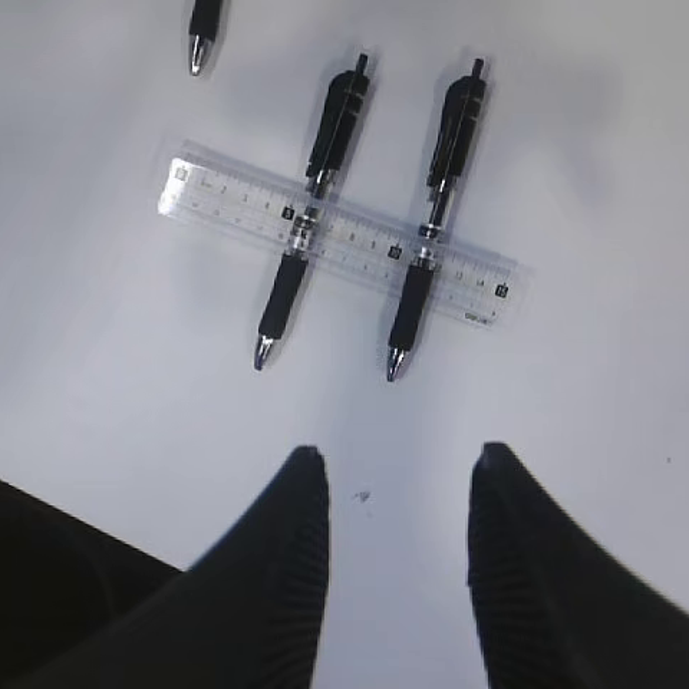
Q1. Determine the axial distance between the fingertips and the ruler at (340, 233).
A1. About 7.9in.

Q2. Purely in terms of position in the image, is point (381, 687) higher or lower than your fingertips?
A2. In the image, point (381, 687) appears lower than the fingertips.

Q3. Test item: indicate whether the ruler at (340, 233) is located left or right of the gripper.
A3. Going by the photo, left.

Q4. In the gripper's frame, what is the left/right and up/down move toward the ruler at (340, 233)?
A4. It's 0.8in left and 0.9in down in the gripper's frame.

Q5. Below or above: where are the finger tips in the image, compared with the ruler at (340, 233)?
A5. The finger tips appear below the ruler at (340, 233) in the image.

